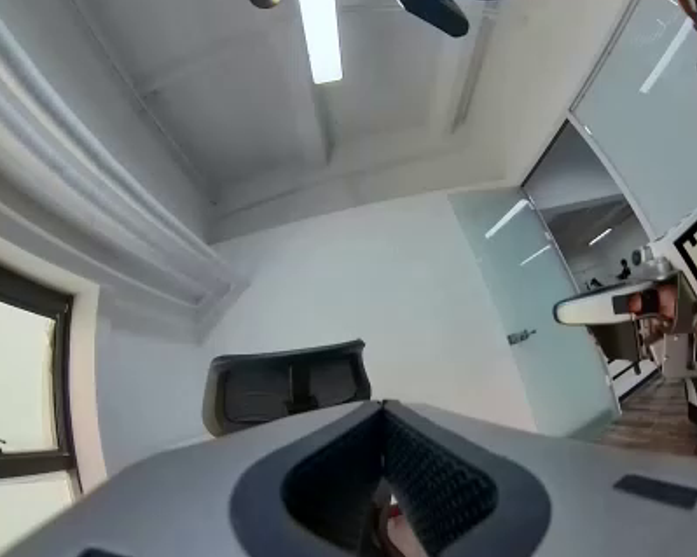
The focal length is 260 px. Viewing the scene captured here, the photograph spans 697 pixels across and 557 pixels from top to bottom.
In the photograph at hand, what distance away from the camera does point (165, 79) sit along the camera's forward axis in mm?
1498

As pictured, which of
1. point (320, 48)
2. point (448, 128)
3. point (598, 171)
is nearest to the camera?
point (320, 48)

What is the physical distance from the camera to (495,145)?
2.430m

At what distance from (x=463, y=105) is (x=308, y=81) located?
73.37 inches

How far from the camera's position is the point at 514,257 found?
2.050m

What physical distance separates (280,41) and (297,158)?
1.279 m

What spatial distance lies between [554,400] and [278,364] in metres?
2.211

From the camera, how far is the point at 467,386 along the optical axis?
173.6 centimetres

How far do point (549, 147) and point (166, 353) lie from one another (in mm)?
3516

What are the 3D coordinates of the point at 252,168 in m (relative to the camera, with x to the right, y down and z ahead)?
(-1.043, -1.172, 2.649)

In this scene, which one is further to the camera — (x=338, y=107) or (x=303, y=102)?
(x=338, y=107)

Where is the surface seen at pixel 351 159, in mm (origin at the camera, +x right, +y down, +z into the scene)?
(23, -1285, 2699)

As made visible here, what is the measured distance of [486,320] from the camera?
189.3cm

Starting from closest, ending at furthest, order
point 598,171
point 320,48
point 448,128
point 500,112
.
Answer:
point 320,48, point 598,171, point 500,112, point 448,128

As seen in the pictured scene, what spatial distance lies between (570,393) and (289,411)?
2.279 m

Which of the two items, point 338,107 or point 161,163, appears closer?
point 161,163

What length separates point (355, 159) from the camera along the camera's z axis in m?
2.696

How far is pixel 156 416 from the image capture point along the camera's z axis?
1.365 m

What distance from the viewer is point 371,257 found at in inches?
86.47

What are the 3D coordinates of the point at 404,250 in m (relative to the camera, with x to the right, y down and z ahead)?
(0.472, -0.238, 2.184)

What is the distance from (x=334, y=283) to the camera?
7.059ft

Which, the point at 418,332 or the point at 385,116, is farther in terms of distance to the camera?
the point at 385,116

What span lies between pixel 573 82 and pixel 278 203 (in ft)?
8.963
